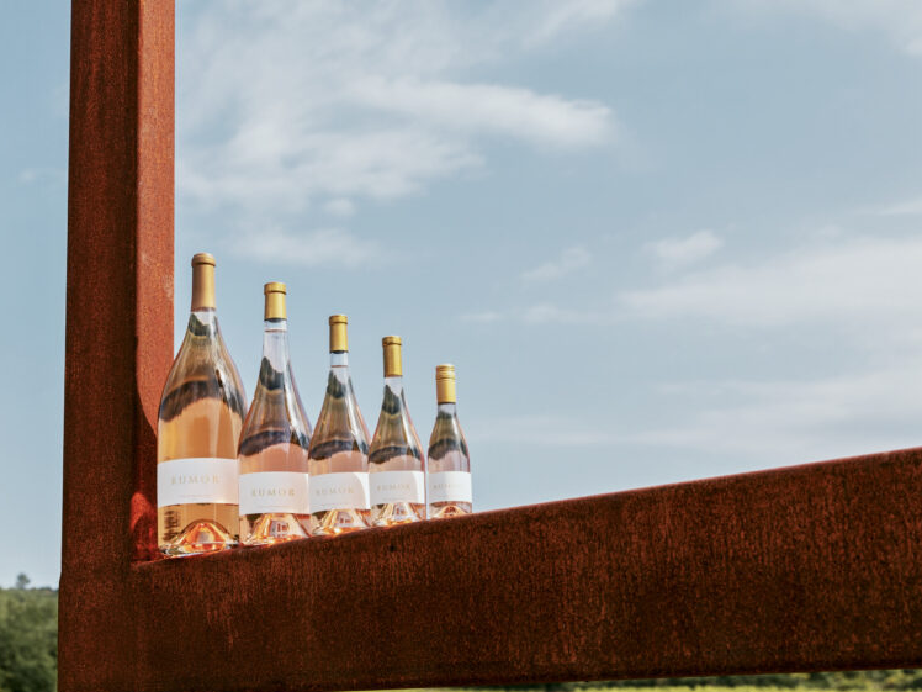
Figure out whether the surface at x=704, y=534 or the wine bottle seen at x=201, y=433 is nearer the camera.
surface at x=704, y=534
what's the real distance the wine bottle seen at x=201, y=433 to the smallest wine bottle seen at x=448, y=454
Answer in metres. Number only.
0.41
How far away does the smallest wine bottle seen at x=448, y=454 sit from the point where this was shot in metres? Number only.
2.29
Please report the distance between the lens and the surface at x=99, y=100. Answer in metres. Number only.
2.56
